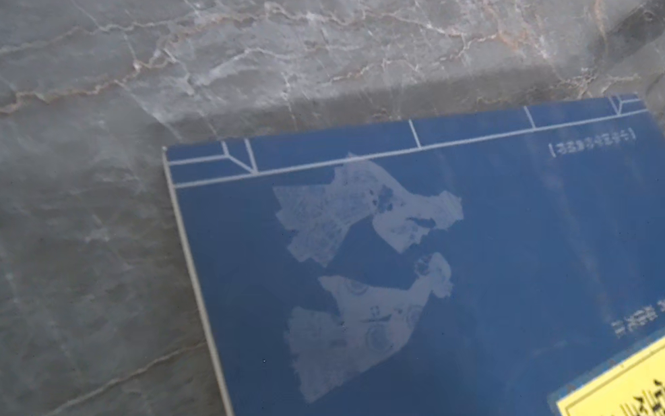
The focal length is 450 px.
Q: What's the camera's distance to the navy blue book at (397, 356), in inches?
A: 4.3
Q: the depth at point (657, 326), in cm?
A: 13.7
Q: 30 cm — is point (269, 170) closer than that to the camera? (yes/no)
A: Yes
